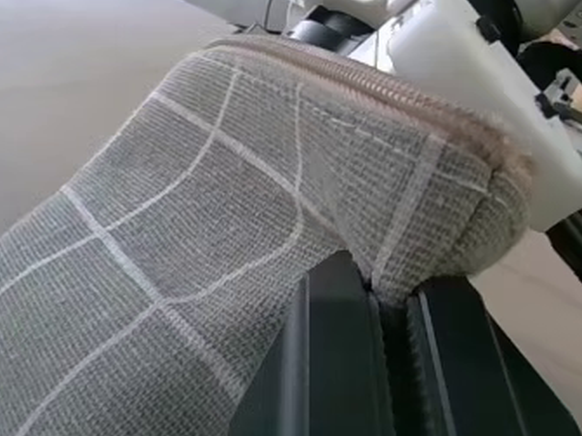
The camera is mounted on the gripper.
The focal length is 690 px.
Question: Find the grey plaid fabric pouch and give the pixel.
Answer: [205, 308]

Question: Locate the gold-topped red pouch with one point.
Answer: I don't see a gold-topped red pouch.

